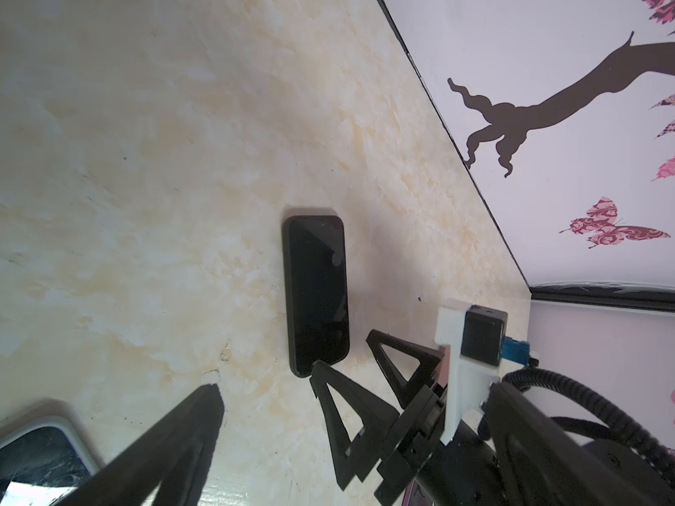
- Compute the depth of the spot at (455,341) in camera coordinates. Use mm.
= 200
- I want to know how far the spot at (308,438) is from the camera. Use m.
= 0.298
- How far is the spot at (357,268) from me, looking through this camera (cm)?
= 35.1
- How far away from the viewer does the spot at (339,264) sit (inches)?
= 12.5
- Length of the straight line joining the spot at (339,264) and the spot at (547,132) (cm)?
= 47.3
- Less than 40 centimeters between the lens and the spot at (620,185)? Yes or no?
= no
